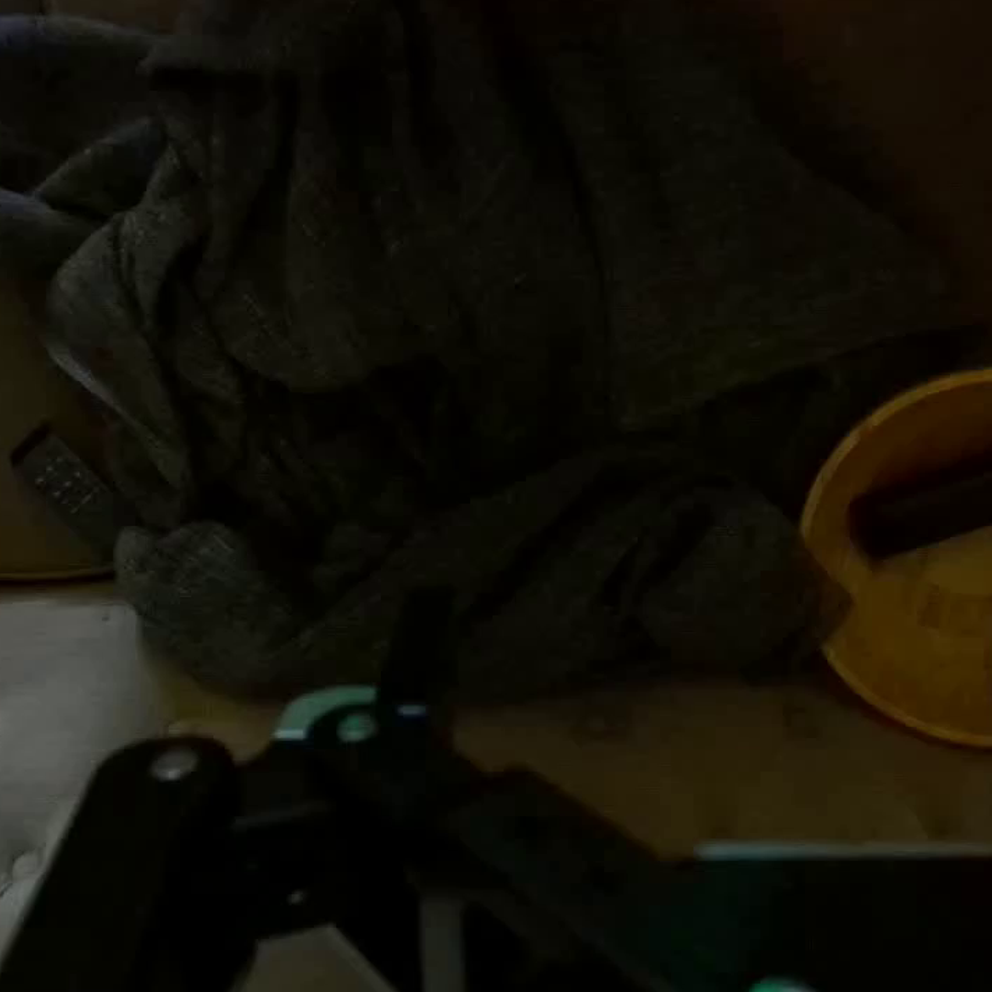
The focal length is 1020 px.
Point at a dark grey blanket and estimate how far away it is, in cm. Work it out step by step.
Location: (484, 327)
Opposite edges: (49, 343), (945, 343)
Size in the image = 945 - 49 = 896 px
True size ~ 66.2 cm
Depth = focal length * true size / size in the image = 1020 * 66.2 / 896 = 75.4 cm
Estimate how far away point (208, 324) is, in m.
0.71
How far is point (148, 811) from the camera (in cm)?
10.0
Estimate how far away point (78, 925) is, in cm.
8.6
